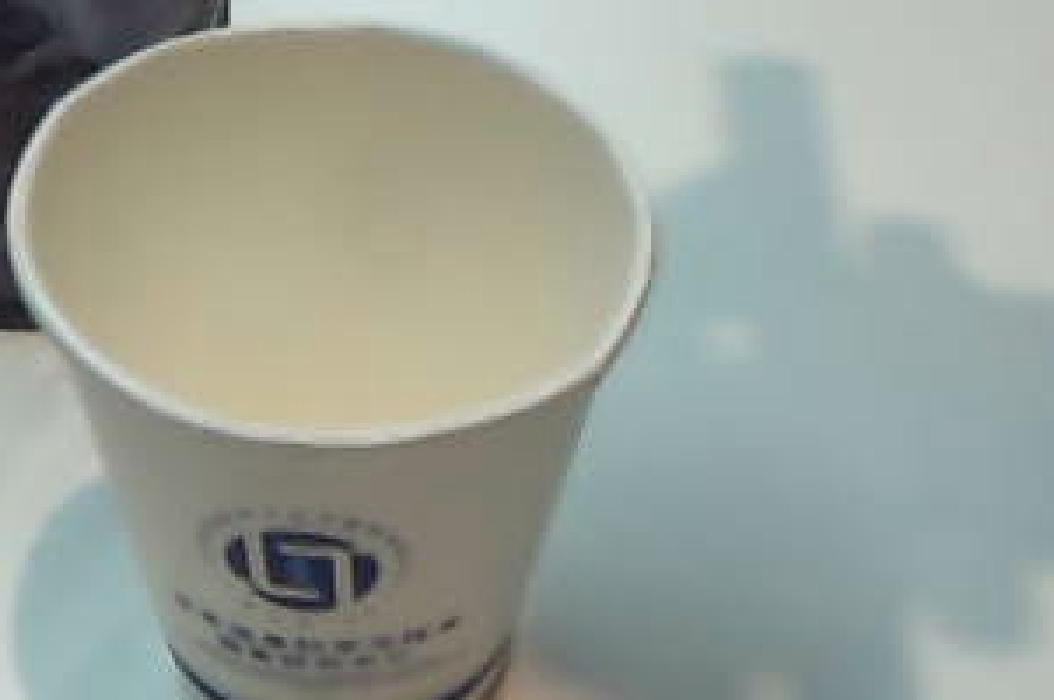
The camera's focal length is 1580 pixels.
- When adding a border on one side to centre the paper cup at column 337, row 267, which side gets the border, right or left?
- left
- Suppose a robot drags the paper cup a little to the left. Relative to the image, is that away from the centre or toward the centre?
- away from the centre
